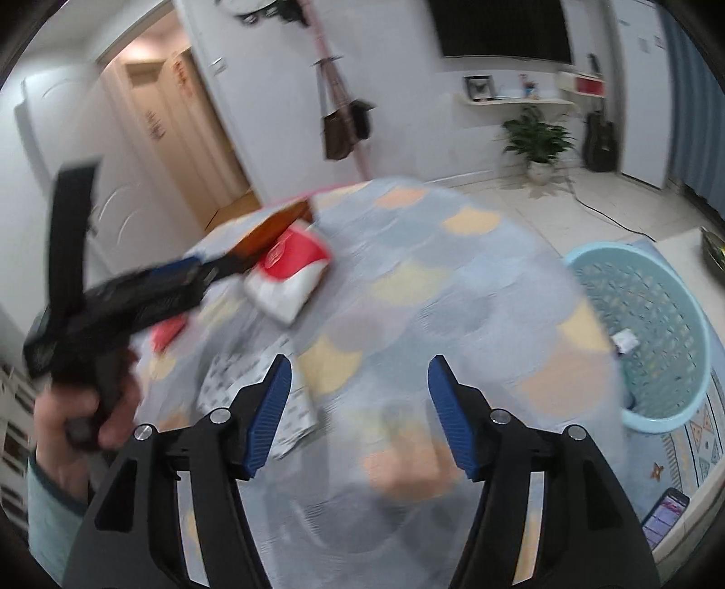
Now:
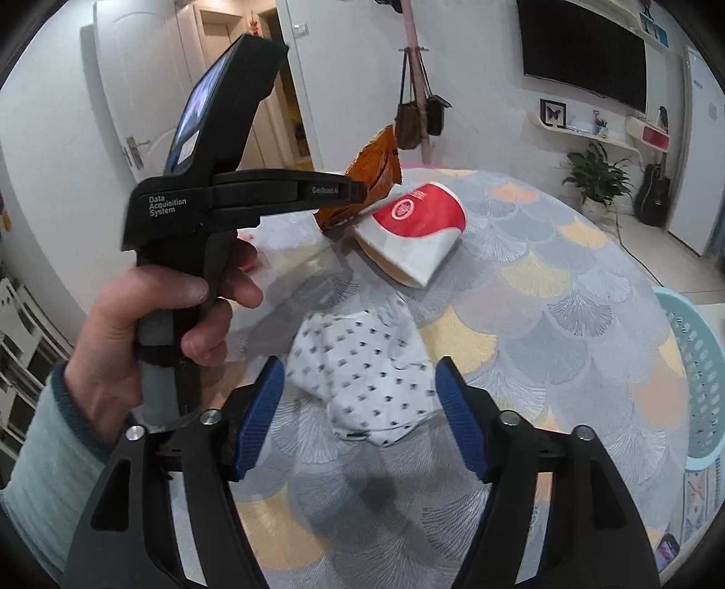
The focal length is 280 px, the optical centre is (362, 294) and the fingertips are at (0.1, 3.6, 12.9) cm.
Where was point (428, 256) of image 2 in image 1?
[291, 295]
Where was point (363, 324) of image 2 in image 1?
[259, 362]
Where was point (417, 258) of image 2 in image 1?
[283, 299]
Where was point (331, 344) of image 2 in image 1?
[232, 383]
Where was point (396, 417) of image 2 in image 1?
[282, 435]
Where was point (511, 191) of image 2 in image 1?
[397, 197]
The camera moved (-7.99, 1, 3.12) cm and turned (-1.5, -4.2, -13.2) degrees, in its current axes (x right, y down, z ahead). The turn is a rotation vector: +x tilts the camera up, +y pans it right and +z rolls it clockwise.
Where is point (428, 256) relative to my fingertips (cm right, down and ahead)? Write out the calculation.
In image 1: (291, 295)
Lens distortion: small
Corrected for the turn = (291, 295) rotated by (1.5, 4.2, 13.2) degrees = (315, 274)
Disparity in x = 315 − 428 = -113 px
Pixels from centre = 315 − 362 = -47 px
Depth = (focal length × move right − pixels from centre × move ahead) / disparity = (280 × (-7.99) − (-47) × 3.12) / (-113) = (-2237.2 − (-146.64)) / (-113) = -2090.56 / (-113) = 18.5 cm
Right of the camera ≈ 4.5 cm
Down from the camera ≈ -2.6 cm
From the fingertips = (right, down, depth) − fingertips = (4.5, -2.6, 18.5) − (0.1, 3.6, 12.9) = (4.4, -6.2, 5.6) cm
Between the fingers? no
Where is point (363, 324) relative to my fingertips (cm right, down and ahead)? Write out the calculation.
In image 1: (259, 362)
Lens distortion: too large to triangulate
Depth by eye ≈ 18.1 cm
Right of the camera = (x − centre x) × depth / focal length = (363 − 362) × 18.1 / 280 = 0.1 cm
Down from the camera = (y − centre y) × depth / focal length = (324 − 294) × 18.1 / 280 = 1.9 cm
From the fingertips = (right, down, depth) − fingertips = (0.1, 1.9, 18.1) − (0.1, 3.6, 12.9) = (0.0, -1.7, 5.2) cm
Between the fingers? no
